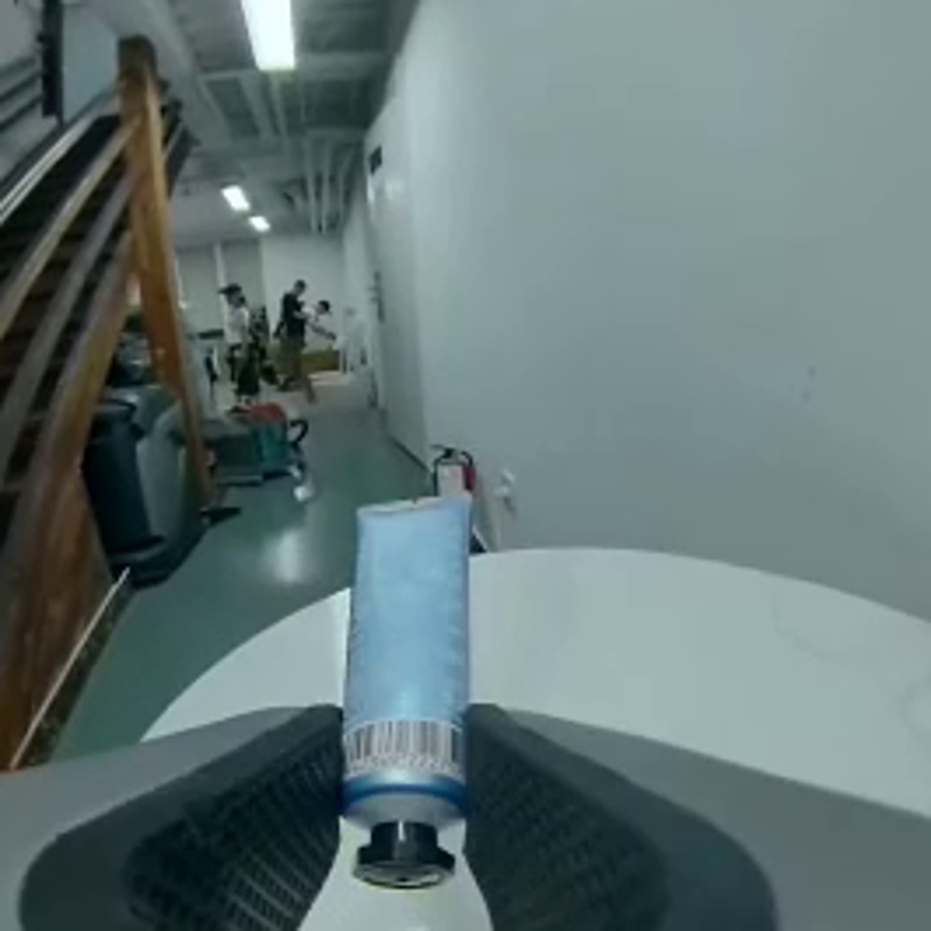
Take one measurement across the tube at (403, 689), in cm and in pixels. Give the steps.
Physical size: about 2.7 cm
Opposite edges: (344, 688), (466, 692)
Apparent size = sqrt((466 - 344)^2 + (692 - 688)^2) = 122 px
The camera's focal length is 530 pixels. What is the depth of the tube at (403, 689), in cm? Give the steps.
Distance from the camera = focal length * physical size / apparent size = 530 * 2.7 / 122 = 11.7 cm
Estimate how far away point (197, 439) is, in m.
2.606
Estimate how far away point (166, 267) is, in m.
2.451
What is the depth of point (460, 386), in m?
2.009
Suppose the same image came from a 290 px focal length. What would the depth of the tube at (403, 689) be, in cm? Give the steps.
Distance from the camera = focal length * physical size / apparent size = 290 * 2.7 / 122 = 6.4 cm
